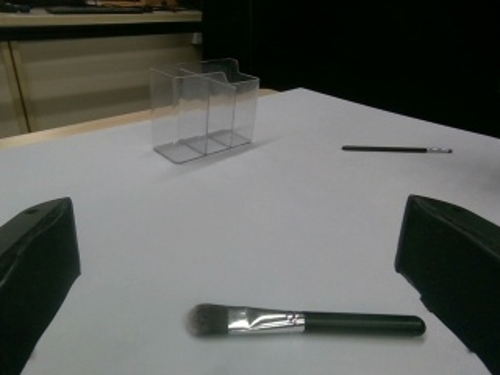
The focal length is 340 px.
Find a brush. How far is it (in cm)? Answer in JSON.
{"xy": [213, 319], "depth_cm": 20.3}
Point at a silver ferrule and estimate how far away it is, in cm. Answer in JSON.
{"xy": [250, 321], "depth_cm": 20.7}
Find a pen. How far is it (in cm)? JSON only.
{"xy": [378, 149], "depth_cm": 45.0}
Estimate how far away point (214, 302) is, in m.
0.22
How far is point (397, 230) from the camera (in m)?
0.30
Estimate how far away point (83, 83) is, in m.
1.50
